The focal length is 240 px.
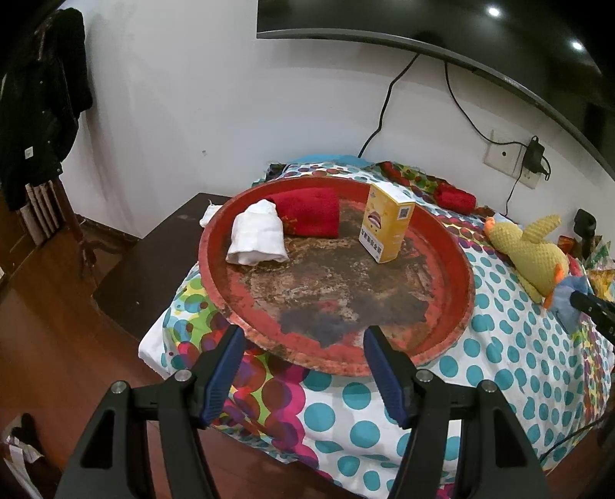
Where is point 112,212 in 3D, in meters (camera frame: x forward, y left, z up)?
(1.038, 1.130, 0.312)

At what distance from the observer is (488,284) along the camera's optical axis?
269mm

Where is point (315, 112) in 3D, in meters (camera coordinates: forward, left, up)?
(0.454, -0.028, 0.345)

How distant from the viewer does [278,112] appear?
1.565 feet

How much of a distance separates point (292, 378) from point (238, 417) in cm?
7.3

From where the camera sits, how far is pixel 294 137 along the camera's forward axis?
1.681 feet

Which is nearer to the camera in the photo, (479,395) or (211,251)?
(479,395)

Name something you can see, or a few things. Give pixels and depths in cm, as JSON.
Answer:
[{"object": "yellow box", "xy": [386, 227], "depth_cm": 25.3}]

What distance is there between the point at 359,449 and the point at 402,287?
0.599ft

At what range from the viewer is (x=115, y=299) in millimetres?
380

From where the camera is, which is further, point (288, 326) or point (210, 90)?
point (210, 90)

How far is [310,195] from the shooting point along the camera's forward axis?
302 millimetres

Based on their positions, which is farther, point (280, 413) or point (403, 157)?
point (403, 157)

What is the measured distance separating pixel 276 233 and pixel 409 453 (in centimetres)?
23.7

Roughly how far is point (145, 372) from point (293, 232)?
2.891 ft

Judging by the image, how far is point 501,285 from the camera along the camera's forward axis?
10.54 inches

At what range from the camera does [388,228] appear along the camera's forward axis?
251 mm

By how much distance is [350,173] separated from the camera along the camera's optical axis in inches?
16.86
